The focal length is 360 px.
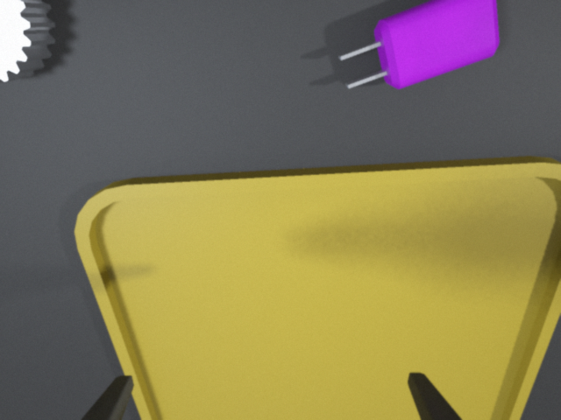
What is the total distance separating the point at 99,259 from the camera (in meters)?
0.218

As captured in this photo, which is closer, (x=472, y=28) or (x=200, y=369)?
(x=472, y=28)

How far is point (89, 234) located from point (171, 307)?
7.1 cm

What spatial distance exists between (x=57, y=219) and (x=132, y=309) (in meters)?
0.074

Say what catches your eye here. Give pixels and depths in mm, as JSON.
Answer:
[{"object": "tray", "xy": [330, 287], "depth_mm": 231}, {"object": "plug", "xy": [431, 40], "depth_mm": 151}]

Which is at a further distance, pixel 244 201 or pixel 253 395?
pixel 253 395

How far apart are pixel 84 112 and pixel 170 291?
0.117m

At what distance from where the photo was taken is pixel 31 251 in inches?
8.80

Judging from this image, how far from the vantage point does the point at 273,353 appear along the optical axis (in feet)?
0.849

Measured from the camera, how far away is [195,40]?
0.169 meters

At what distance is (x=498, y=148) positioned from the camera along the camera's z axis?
0.192m

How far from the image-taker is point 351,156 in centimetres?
19.5

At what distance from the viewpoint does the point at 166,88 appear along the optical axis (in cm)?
17.9

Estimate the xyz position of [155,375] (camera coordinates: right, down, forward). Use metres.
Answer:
(-0.093, 0.123, 0.270)

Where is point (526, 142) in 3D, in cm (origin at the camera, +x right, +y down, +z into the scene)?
(12.9, -3.6, 19.1)

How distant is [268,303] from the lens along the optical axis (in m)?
0.237

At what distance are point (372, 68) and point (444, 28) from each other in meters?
0.035

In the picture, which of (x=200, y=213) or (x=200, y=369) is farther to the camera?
(x=200, y=369)
